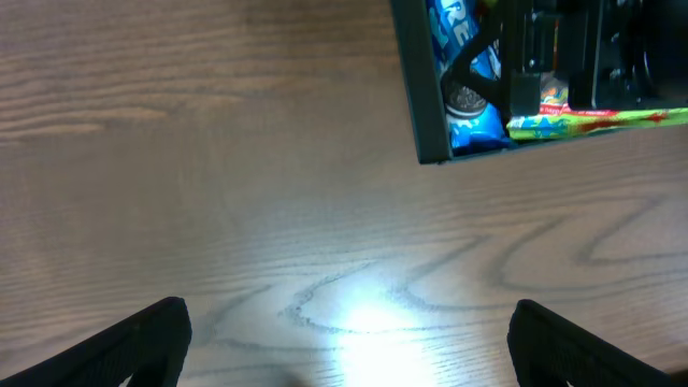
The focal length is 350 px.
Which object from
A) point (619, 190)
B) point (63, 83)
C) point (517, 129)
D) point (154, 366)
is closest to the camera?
point (154, 366)

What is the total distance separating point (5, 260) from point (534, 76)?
0.461 meters

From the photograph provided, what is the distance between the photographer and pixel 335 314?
34.9 cm

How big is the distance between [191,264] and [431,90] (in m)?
0.271

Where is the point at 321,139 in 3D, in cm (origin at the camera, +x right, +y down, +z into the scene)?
(-2.4, -5.3, 33.7)

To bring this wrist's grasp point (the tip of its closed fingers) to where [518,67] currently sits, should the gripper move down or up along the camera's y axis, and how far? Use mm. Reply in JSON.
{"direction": "up", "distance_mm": 96}

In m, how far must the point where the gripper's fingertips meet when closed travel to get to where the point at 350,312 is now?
0.268

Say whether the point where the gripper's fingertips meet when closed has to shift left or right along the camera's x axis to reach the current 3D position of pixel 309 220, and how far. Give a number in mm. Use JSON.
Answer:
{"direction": "left", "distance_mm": 36}

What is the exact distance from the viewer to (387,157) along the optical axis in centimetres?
34.2

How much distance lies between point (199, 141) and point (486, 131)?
0.255 meters

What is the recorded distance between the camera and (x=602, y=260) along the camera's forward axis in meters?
0.361

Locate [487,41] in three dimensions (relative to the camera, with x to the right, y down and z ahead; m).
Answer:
(0.081, -0.088, 0.201)

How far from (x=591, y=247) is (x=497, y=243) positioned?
4.02 inches

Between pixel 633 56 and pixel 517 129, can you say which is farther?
pixel 517 129

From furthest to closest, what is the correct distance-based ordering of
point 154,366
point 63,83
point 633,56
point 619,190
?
point 619,190 > point 63,83 > point 633,56 > point 154,366

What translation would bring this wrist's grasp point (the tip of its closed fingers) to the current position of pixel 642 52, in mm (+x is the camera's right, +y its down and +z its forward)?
(136, -99, 63)

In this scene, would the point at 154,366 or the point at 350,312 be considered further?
the point at 350,312

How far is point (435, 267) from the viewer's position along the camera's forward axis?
0.351 meters

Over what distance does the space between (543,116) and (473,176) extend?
0.302 feet

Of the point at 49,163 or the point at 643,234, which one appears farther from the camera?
the point at 643,234

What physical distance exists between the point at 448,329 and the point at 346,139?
21.9 cm

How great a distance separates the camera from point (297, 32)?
0.330 metres

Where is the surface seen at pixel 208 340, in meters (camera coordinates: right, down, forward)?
(-0.137, 0.145, 0.343)

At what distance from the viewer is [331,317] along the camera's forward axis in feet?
1.144

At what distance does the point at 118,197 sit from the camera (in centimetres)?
33.0

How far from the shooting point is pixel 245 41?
12.89 inches

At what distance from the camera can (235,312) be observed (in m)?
0.343
